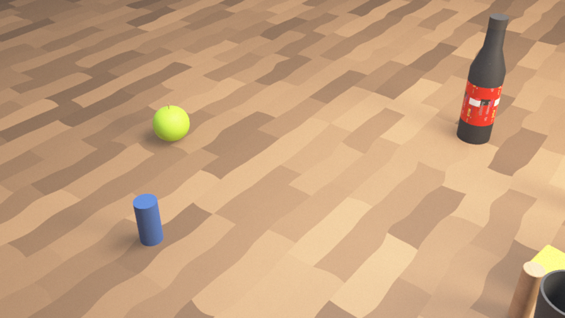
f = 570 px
### The bottle at column 484, row 85 vs the cylinder at column 148, row 219, which is nearer the lens?
(1) the bottle (2) the cylinder
(2)

### Camera-to-point at column 299, row 81 range?
(1) 1.247 m (2) 1.794 m
(1)

### What is the distance between the bottle at column 484, row 85 and the cylinder at column 148, row 219, measured point to point?
(1) 0.368 m (2) 0.598 m
(2)

### I want to know how far the point at column 478, row 64 is from the camera.
(1) 0.970 m (2) 0.540 m (3) 0.301 m
(1)

### how far the point at column 209, row 125 from the point at column 453, row 94
(1) 0.514 m (2) 0.282 m
(1)

### What distance separates the point at column 453, row 94 from the camera?
(1) 1.198 m (2) 1.866 m (3) 4.527 m (4) 2.906 m
(1)

### Find the distance between the point at column 369, row 80 and the camera.
(1) 1.251 m (2) 1.891 m
(1)

